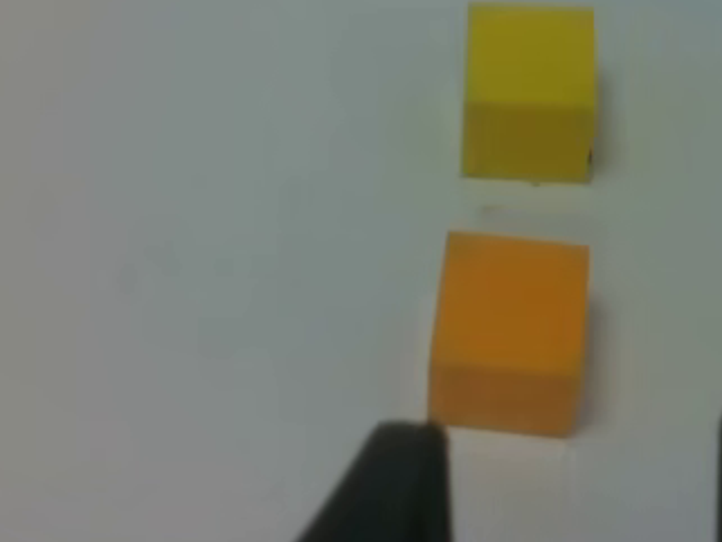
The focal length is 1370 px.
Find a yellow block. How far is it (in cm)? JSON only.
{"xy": [527, 91], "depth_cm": 41.5}
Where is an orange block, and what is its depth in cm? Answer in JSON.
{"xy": [511, 331], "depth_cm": 36.4}
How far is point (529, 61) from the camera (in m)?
0.422
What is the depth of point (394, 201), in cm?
43.6
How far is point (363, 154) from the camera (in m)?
0.447
